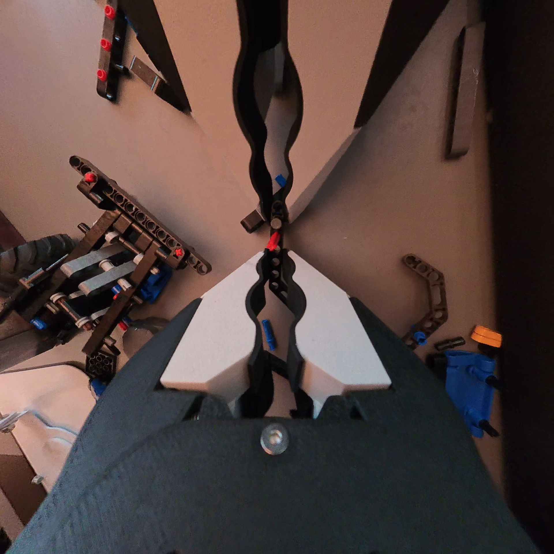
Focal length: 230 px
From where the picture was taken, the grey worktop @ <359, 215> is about 14.3 centimeters away.
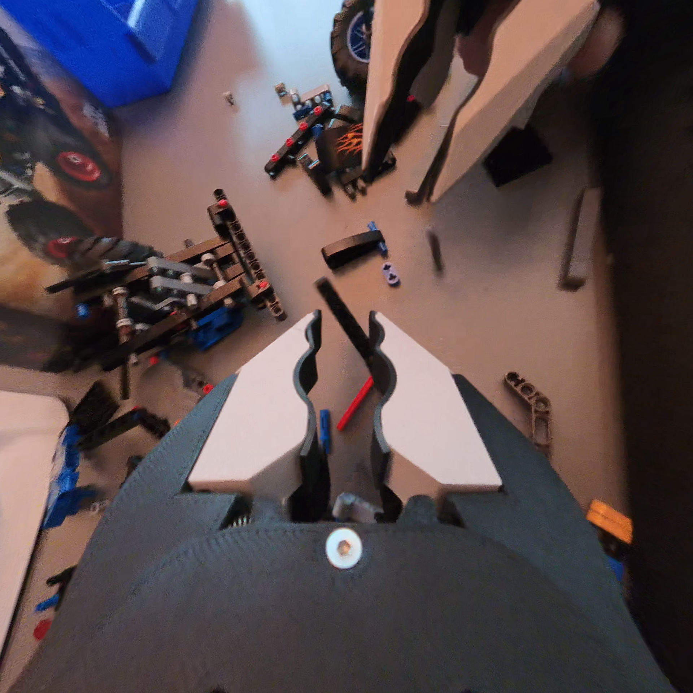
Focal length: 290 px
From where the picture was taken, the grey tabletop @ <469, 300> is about 16.2 centimeters away.
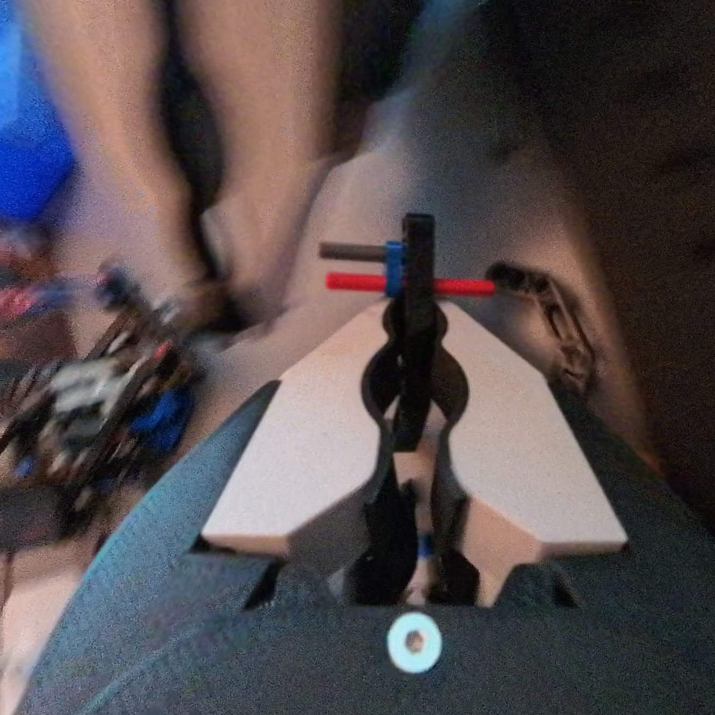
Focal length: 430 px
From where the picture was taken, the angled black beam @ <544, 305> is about 12.1 centimeters away.
